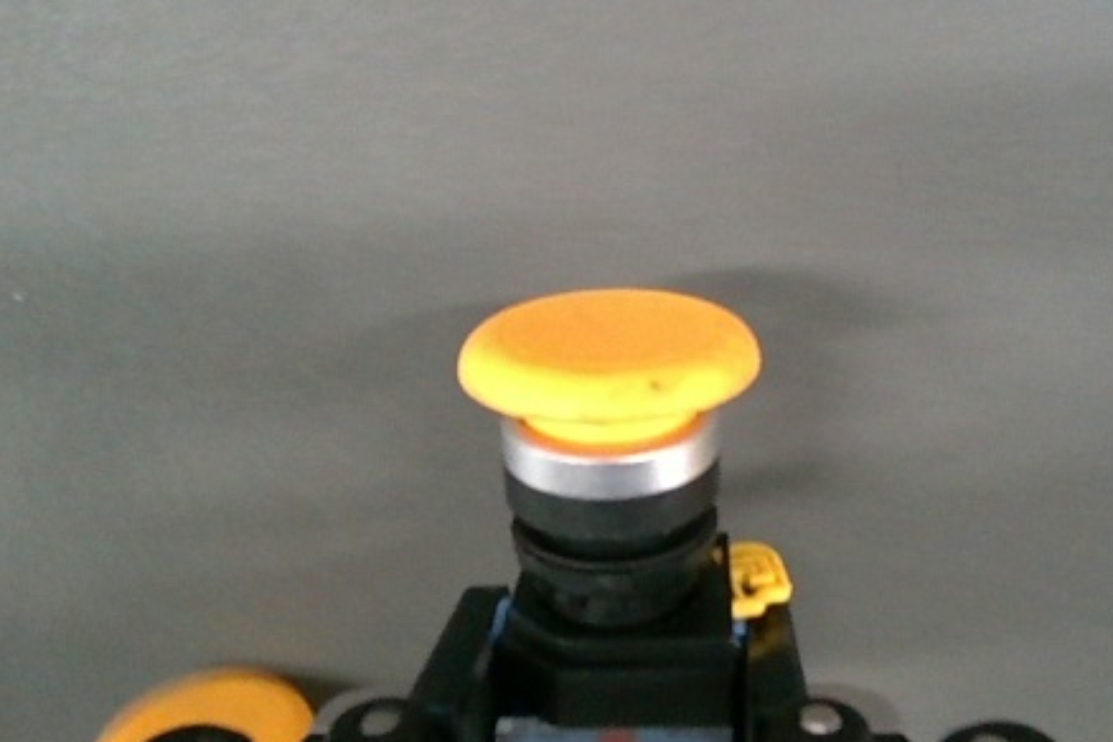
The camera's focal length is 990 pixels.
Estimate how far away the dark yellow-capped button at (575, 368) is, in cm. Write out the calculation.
Physical size ~ 4.2 cm
Opposite edges: (458, 368), (758, 368)
Size in the image = 758 - 458 = 300 px
Distance from the camera = focal length * physical size / size in the image = 990 * 4.2 / 300 = 13.9 cm
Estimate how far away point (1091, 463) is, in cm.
19.7
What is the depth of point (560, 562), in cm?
13.4
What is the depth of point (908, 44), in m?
0.17
